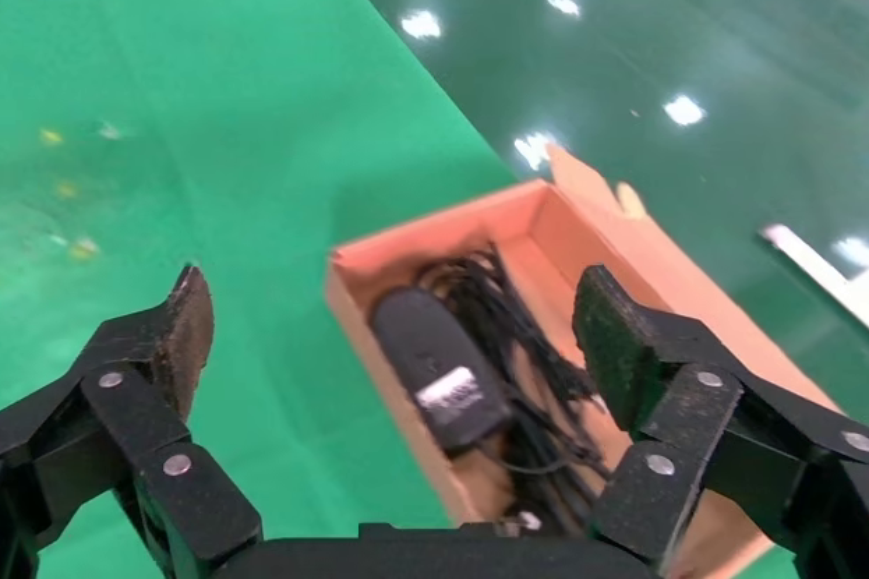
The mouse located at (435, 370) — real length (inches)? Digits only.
3.9

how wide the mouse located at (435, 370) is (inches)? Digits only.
1.9

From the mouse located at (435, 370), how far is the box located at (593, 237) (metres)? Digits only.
0.158

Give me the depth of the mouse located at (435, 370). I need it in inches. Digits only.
13.4

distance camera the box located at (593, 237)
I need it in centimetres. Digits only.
41.4

